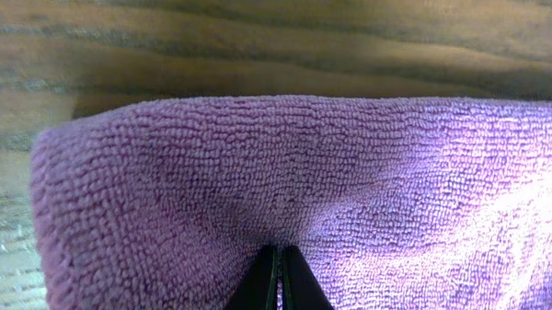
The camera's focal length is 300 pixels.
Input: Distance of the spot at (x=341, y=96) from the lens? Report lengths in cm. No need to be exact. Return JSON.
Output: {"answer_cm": 9}
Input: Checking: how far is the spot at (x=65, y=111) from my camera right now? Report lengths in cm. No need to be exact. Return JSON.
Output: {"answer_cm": 7}
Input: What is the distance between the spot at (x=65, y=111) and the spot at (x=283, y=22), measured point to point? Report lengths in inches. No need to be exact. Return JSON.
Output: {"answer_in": 2}
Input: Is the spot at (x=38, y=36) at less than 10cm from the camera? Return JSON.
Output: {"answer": true}
